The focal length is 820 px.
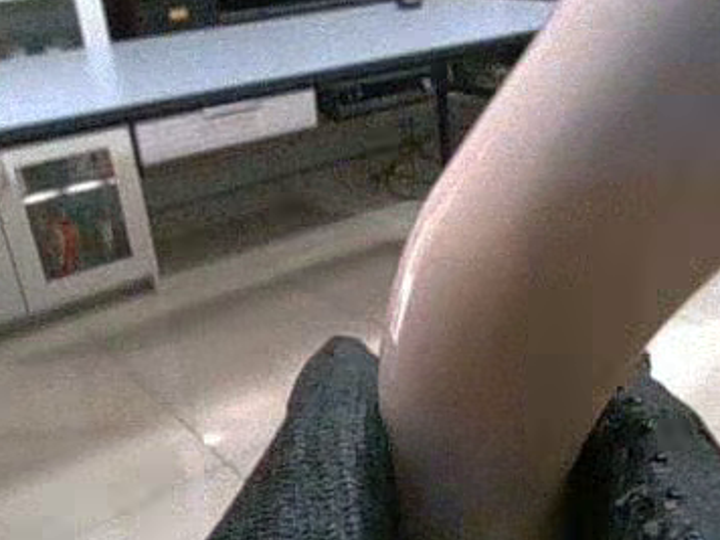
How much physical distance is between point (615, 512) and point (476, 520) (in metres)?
0.012

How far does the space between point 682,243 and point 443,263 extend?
0.019 meters

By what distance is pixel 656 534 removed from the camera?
0.062 m

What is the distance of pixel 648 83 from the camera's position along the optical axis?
0.192ft

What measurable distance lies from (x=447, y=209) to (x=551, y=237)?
0.011m

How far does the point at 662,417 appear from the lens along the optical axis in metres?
0.075

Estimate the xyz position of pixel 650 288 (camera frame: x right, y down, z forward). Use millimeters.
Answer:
(22, 1, 62)

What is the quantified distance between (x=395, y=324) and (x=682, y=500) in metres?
0.028

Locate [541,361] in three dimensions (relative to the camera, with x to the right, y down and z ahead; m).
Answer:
(0.015, 0.007, 0.065)

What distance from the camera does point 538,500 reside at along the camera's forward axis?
0.072 m

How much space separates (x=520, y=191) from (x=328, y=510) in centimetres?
2.8

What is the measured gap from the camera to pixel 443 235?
0.068 metres

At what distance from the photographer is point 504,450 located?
0.069 m

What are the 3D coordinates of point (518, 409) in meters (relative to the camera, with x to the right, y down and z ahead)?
(0.013, 0.012, 0.067)

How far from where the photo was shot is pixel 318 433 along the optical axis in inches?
2.79

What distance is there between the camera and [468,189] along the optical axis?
67 mm

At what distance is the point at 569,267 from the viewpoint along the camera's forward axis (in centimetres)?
6.1
